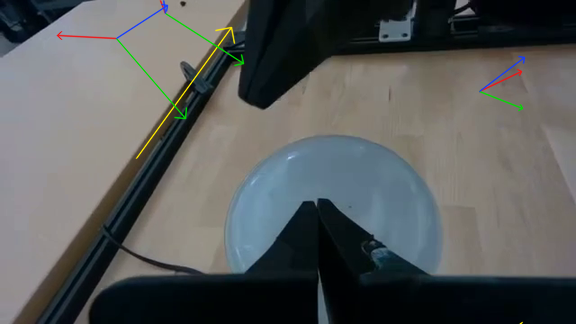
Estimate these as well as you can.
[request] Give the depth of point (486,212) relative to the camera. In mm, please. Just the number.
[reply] 269
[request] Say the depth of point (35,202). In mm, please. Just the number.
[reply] 389
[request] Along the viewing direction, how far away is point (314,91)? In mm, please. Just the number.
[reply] 424
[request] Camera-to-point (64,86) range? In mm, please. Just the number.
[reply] 575
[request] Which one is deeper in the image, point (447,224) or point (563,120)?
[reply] point (563,120)
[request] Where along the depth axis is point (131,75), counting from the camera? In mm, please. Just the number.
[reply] 546
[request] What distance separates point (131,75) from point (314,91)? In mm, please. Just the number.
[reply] 361
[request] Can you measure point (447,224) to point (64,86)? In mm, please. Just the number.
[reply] 703
